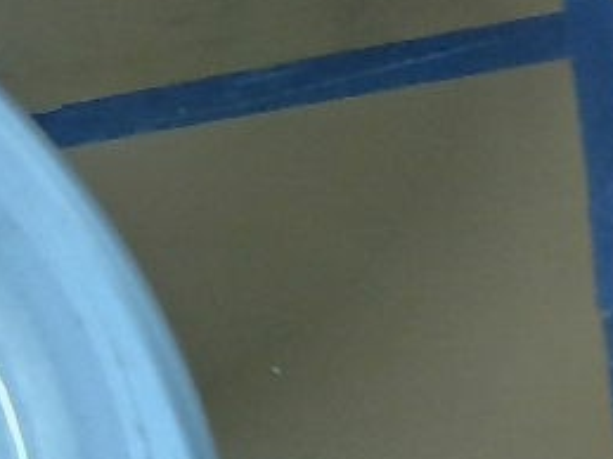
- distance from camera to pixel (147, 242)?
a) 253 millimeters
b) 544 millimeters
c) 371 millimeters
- a
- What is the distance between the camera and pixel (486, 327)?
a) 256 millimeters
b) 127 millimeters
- a
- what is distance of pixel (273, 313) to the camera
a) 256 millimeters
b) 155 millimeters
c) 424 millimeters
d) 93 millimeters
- a
